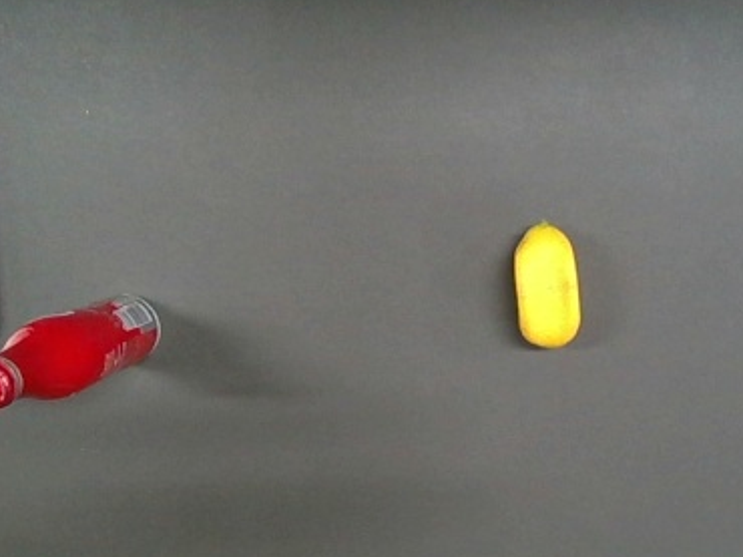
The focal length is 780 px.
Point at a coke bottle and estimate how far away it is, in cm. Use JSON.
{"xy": [55, 354], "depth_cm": 45.0}
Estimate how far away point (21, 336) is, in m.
0.453
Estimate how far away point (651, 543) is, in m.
0.611
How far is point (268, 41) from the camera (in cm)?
54.9
